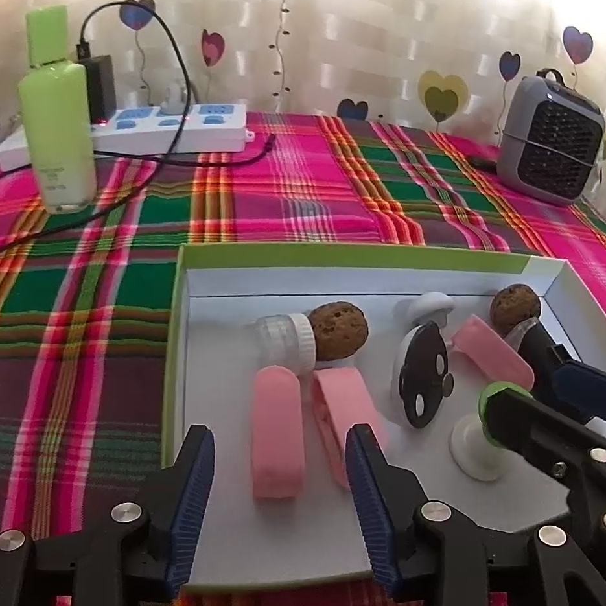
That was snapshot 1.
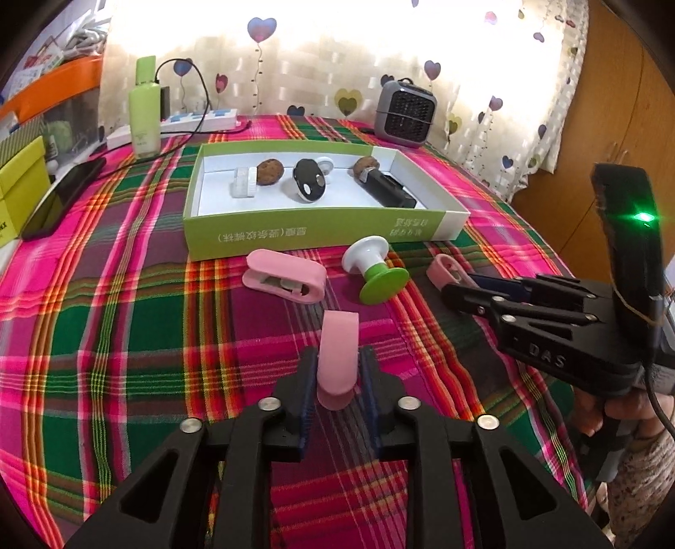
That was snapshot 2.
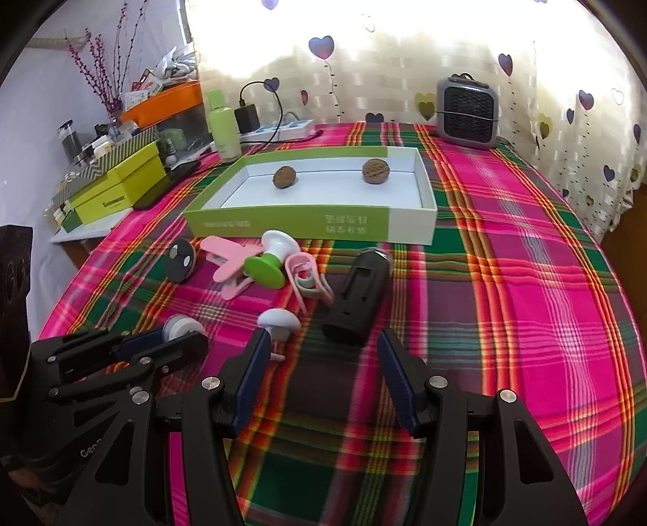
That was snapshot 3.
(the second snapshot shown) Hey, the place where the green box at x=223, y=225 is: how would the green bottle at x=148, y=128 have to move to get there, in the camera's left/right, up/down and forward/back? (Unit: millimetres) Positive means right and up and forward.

186, -177, -87

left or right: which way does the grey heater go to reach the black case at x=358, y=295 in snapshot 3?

left

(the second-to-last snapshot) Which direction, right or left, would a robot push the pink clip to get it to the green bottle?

left

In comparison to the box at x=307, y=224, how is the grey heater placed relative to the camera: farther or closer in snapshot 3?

farther

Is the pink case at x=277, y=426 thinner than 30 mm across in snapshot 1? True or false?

true

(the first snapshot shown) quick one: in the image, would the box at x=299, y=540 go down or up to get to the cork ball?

up

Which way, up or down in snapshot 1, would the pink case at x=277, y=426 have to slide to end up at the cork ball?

up

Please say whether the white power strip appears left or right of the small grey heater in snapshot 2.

left

